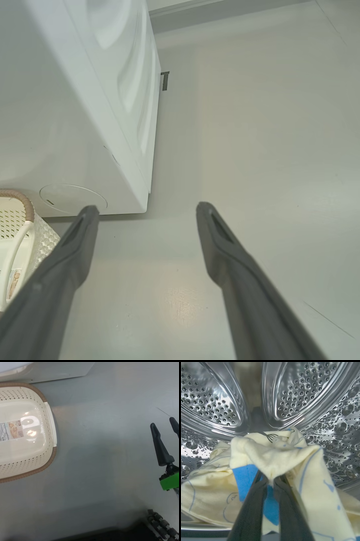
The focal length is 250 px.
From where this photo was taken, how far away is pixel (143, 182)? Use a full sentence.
Looking through the camera, pixel (143, 182) is about 40.0 cm away.
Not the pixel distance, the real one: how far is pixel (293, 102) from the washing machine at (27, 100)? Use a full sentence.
distance from pixel (293, 102) to the washing machine at (27, 100) is roughly 49.2 cm
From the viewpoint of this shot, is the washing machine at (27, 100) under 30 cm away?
yes
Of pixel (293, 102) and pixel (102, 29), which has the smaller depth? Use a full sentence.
Comparing how far pixel (293, 102) and pixel (102, 29) are from the camera, the nearer is pixel (102, 29).
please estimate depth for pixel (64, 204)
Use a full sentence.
The camera depth at pixel (64, 204) is 39.6 cm.
